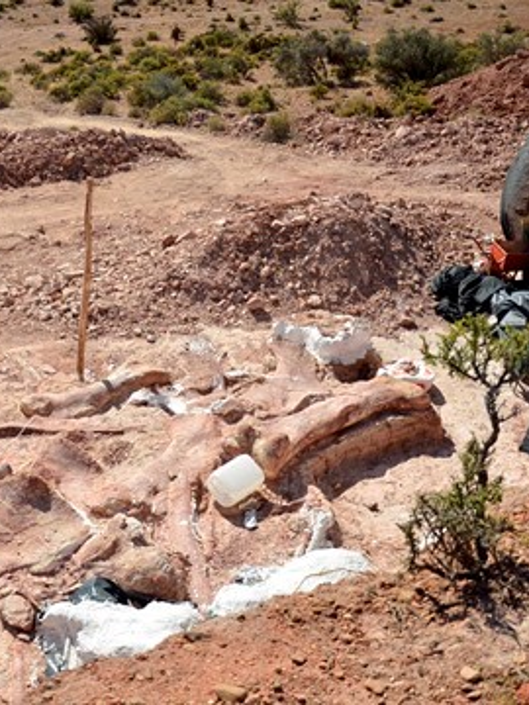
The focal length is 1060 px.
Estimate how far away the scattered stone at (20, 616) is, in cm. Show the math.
Opposite edges: (17, 594), (17, 634)
Real size ≈ 24.5 cm
Size in the image = 634 − 594 = 40 px
Distance from the camera = focal length × real size ÷ size in the image = 1060 × 24.5 ÷ 40 = 649.2 cm
